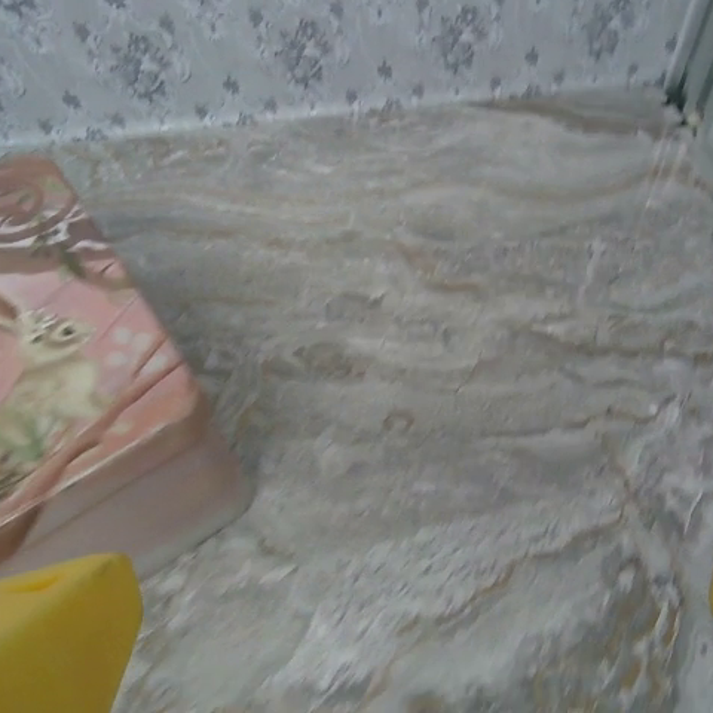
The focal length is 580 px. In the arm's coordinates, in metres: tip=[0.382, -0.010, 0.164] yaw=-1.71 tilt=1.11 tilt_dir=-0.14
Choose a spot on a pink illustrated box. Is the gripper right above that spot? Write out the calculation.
Pink illustrated box: pixel (46, 358)
Spot straight below the gripper: (431, 709)
Error right in the image ≈ -0.129 m
Error up in the image ≈ 0.093 m
Image right, in the arm's axes = (cos(yaw), sin(yaw)) = (cos(-1.71), sin(-1.71)) = (-0.139, -0.990)
Image up, in the arm's axes = (-sin(yaw), cos(yaw)) = (0.990, -0.139)
Move = error right * image right + error up * image up = -0.129 * (-0.139, -0.990) + 0.093 * (0.990, -0.139) = (0.110, 0.115) m
Target = tip + move = (0.382, -0.010) + (0.110, 0.115) = (0.492, 0.105) m
Length of the move = sqrt(0.110^2 + 0.115^2) = 0.159 m
Lined up (within 0.02 m)? 0.159 >= 0.02, so no
